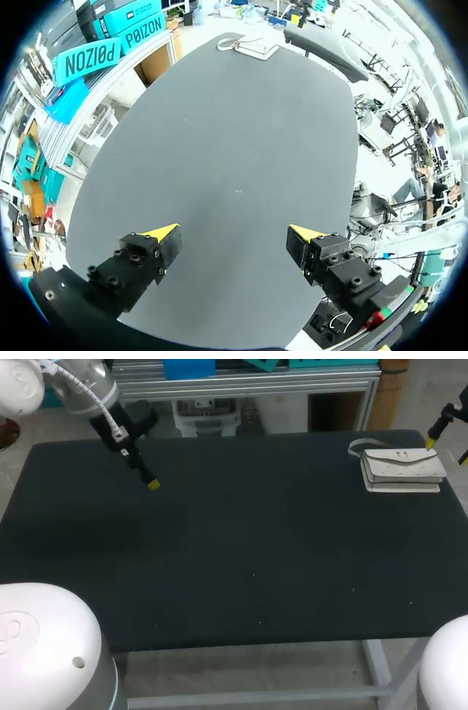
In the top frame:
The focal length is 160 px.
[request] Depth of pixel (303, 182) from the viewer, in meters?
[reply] 0.332 m from the camera.
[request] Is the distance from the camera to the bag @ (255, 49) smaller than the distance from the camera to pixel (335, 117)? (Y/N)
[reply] N
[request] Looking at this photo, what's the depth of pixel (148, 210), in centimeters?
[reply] Estimated at 28.4 cm.
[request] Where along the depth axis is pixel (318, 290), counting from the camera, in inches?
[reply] I'd say 10.0 in.
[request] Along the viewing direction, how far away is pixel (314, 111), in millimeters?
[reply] Roughly 405 mm from the viewpoint.
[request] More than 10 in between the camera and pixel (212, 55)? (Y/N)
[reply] Y
